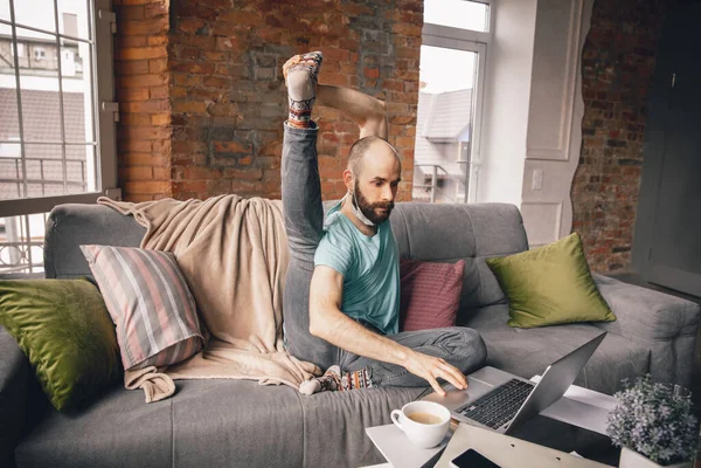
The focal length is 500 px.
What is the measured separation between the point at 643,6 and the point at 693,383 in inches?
125

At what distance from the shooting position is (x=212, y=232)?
1.83 m

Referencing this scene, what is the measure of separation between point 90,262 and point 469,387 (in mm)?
1212

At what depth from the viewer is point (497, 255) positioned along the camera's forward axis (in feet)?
7.70

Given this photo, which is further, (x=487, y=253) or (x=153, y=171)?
(x=153, y=171)

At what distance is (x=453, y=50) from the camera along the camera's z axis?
3932mm

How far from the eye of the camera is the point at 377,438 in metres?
1.01

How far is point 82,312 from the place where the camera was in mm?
1402

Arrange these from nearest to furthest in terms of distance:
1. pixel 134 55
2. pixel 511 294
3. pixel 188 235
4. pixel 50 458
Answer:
pixel 50 458 < pixel 188 235 < pixel 511 294 < pixel 134 55

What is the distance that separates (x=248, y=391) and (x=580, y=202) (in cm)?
364

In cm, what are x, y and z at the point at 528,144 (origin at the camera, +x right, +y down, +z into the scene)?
(137, -69, 385)

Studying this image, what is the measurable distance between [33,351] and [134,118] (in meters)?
1.82

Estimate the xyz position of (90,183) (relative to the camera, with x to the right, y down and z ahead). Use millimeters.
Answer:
(-1438, -281, 2766)

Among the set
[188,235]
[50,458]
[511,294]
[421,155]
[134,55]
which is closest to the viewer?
[50,458]

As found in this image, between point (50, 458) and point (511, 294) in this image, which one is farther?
point (511, 294)

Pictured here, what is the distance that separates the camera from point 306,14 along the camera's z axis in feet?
9.41

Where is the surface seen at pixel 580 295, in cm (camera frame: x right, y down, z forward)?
(97, 26, 211)

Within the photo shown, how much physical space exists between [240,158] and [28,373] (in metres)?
1.77

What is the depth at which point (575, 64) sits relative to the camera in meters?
3.90

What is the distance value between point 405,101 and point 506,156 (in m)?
1.20

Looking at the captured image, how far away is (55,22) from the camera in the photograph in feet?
8.29

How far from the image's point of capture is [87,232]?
1740 millimetres
